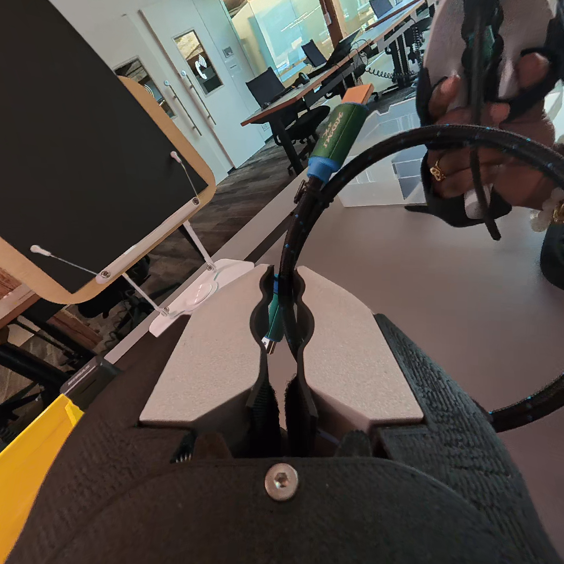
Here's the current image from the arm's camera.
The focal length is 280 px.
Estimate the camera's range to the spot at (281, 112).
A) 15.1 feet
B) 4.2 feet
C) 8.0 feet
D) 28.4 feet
C)
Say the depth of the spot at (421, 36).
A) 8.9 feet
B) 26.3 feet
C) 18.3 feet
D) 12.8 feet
D)
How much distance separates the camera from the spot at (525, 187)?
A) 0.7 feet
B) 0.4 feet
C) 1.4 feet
A)
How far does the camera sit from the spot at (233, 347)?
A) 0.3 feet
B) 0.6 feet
A)
